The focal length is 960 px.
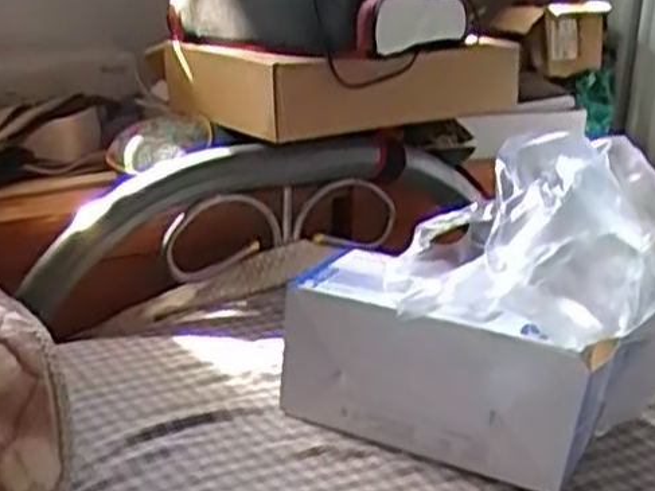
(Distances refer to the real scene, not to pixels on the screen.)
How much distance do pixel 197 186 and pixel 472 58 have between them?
1.235 feet

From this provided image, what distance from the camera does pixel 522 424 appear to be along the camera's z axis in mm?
717

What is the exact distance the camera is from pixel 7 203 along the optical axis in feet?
3.513

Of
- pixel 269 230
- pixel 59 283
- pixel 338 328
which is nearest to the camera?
pixel 338 328

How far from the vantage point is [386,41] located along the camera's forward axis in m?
1.033

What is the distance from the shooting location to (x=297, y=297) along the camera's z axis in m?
0.787

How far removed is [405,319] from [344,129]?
16.77 inches

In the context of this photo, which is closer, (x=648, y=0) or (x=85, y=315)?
(x=85, y=315)

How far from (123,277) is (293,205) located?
0.734 ft

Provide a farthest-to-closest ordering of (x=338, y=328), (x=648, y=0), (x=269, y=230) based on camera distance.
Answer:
(x=648, y=0) → (x=269, y=230) → (x=338, y=328)

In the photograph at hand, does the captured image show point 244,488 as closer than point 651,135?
Yes

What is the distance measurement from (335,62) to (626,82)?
2.179ft

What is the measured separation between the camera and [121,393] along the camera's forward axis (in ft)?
2.720

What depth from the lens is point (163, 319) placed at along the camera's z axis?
104.5 cm

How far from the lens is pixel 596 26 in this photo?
1.454m

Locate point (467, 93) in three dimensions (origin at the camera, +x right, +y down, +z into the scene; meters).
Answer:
(0.175, -0.191, 1.196)

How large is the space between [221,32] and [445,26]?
266 mm

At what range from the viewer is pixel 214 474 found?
2.369 ft

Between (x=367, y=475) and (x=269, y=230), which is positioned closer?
(x=367, y=475)

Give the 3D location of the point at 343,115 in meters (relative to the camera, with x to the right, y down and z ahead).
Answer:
(0.018, -0.148, 1.084)

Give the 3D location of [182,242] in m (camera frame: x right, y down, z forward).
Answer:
(-0.157, -0.003, 1.038)

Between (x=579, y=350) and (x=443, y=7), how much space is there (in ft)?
1.775

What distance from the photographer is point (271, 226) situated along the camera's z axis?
1.087 m
